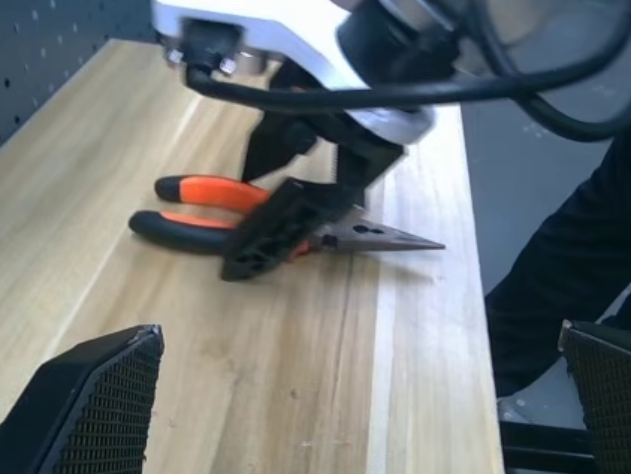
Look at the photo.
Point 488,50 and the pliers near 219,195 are 17.4 cm apart.
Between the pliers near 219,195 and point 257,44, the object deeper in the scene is the pliers near 219,195.
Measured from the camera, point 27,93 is 39.9 cm away.
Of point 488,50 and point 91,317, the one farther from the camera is point 91,317.
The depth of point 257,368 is 24.5 cm.
